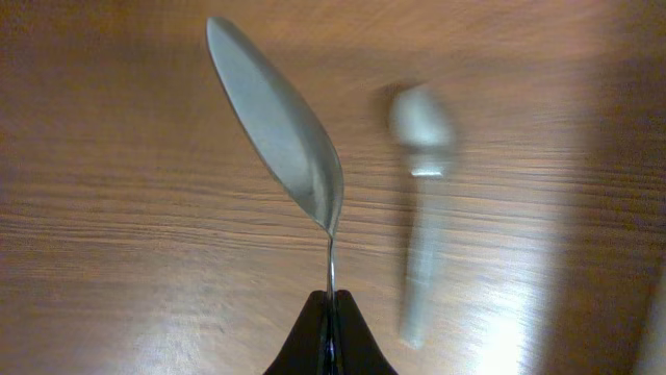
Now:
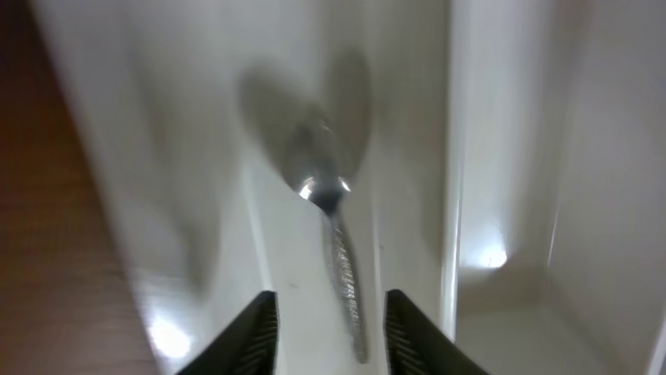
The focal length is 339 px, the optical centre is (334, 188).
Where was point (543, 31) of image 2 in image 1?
out of view
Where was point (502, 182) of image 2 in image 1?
out of view
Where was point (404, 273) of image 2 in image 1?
out of view
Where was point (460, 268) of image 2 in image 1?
out of view
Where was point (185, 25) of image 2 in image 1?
out of view
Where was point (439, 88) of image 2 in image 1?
out of view
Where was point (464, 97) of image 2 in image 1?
out of view
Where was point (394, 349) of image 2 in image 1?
on the gripper
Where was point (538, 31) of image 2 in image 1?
out of view
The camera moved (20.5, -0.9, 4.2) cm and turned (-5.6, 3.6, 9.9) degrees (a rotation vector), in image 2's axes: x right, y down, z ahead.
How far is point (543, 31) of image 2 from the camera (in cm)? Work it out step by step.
Match in image 1: out of view, so can't triangulate
Estimated depth ~ 12.7 cm
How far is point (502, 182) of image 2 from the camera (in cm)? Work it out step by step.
Match in image 1: out of view, so can't triangulate
Estimated depth ~ 14.8 cm
